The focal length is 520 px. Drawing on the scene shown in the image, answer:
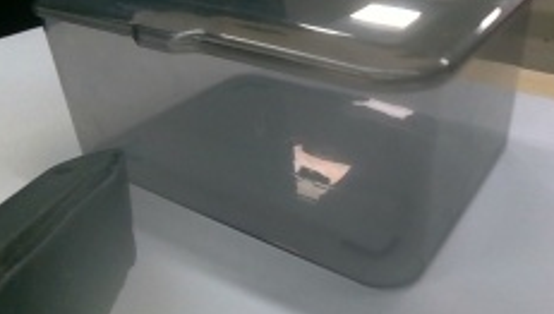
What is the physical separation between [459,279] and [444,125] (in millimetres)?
75

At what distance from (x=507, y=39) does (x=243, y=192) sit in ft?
0.483

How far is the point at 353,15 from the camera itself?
0.707 ft

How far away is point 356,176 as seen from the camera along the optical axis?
207 mm

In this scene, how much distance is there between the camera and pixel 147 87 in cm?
26.2

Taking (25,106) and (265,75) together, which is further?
(25,106)

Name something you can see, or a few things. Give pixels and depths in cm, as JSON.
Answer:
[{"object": "box", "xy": [286, 89], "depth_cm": 20.6}]

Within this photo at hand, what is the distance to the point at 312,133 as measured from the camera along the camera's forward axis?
0.209 metres

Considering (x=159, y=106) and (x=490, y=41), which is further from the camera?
(x=159, y=106)

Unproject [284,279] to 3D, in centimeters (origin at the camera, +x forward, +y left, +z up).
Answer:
(23.6, -0.4, -5.4)

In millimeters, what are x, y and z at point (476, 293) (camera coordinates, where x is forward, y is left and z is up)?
(217, -85, -59)

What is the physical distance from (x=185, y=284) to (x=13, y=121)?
0.758 ft

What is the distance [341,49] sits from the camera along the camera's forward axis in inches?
7.43

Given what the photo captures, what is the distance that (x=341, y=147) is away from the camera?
0.204m

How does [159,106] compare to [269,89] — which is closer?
[269,89]

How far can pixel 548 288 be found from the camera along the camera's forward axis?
0.704ft

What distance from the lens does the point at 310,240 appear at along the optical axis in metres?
0.239

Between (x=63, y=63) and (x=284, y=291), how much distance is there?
178 mm
